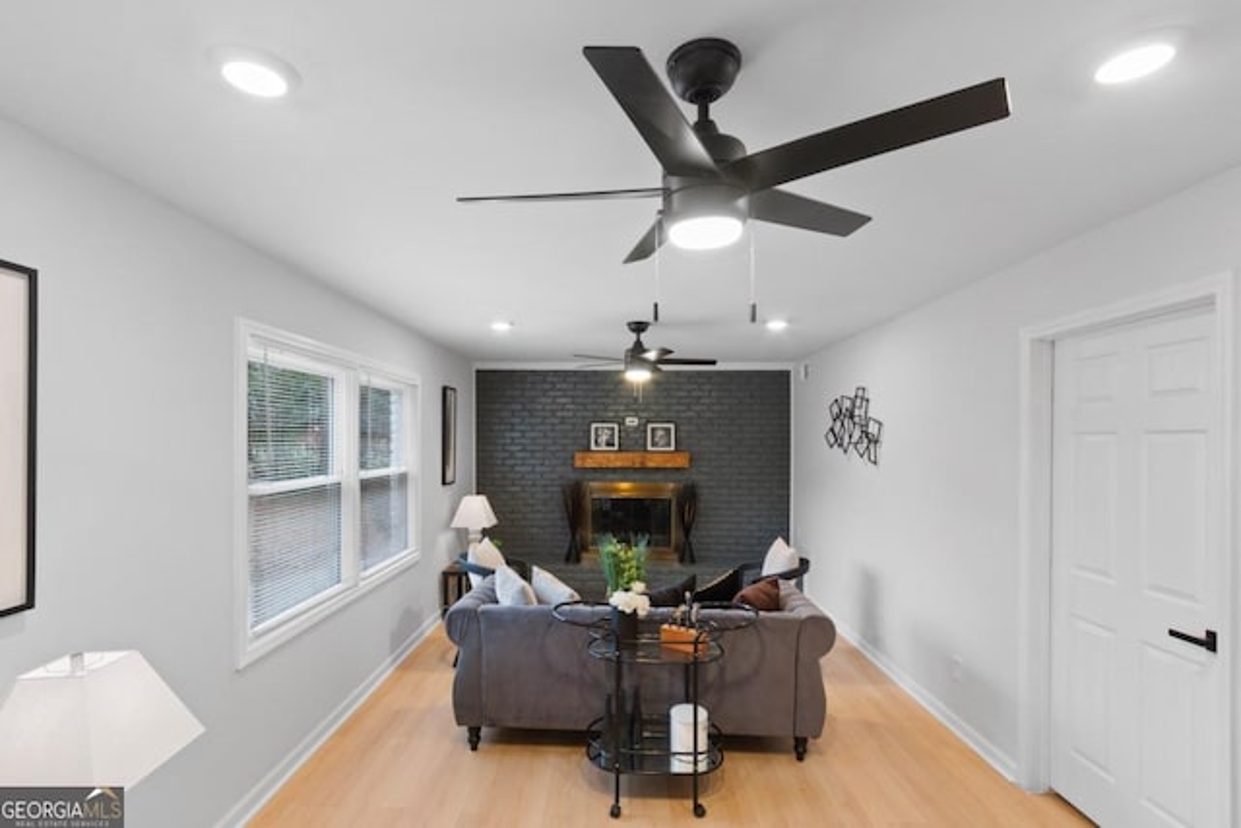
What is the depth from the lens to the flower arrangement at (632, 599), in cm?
289.6
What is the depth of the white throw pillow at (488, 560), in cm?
471.1
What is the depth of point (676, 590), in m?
3.59
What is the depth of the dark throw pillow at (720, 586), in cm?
396.4
